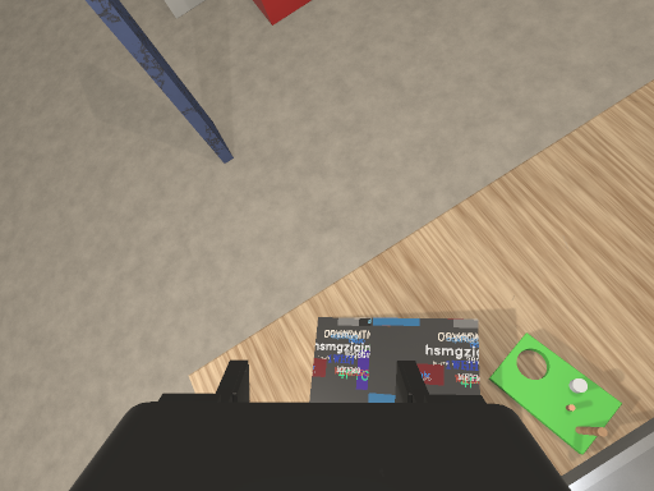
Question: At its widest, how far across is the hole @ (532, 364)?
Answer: 1 in

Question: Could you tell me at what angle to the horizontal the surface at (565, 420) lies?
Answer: 0°

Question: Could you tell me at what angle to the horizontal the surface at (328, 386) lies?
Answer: 9°

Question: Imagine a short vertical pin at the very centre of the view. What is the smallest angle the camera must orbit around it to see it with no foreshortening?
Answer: 64°

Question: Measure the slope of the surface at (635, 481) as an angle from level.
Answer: 0°

